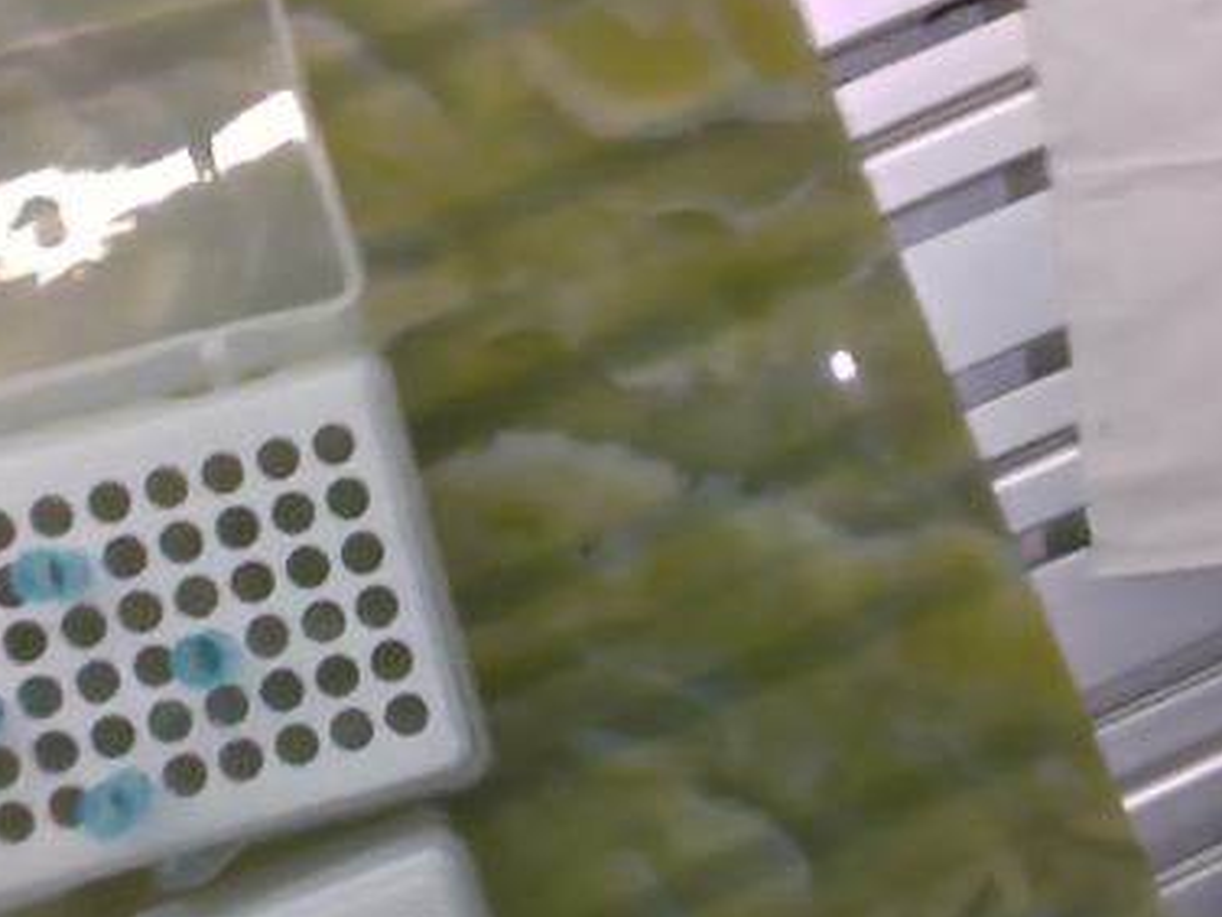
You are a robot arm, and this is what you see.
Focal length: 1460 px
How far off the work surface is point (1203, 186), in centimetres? About 0.0 cm.
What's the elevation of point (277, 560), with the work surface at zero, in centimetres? About 5.5 cm.
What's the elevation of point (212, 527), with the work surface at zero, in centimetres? About 5.5 cm.
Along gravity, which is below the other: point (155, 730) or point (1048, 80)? Point (1048, 80).
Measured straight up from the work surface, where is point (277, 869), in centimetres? About 2.6 cm.
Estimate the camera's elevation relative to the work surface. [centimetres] About 32.6 cm.
